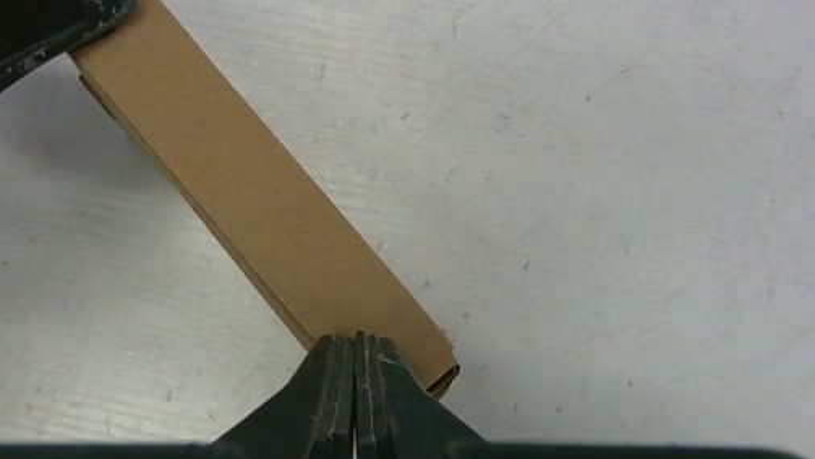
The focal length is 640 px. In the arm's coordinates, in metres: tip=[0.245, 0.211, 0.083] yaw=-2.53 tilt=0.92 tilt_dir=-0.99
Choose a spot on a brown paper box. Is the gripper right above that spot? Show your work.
Brown paper box: pixel (313, 266)
Where the gripper would land: (345, 324)
Offset right in the image ≈ -0.007 m
Offset up in the image ≈ 0.014 m
Image right, in the arm's axes = (cos(yaw), sin(yaw)) = (cos(-2.53), sin(-2.53)) = (-0.819, -0.574)
Image up, in the arm's axes = (-sin(yaw), cos(yaw)) = (0.574, -0.819)
Move = offset right × image right + offset up × image up = -0.007 × (-0.819, -0.574) + 0.014 × (0.574, -0.819) = (0.014, -0.007) m
Target = tip + move = (0.245, 0.211) + (0.014, -0.007) = (0.259, 0.204) m
Distance to move = √(0.014² + (-0.007)²) = 0.016 m
Lined up (within 0.02 m)? 0.016 < 0.02, so yes
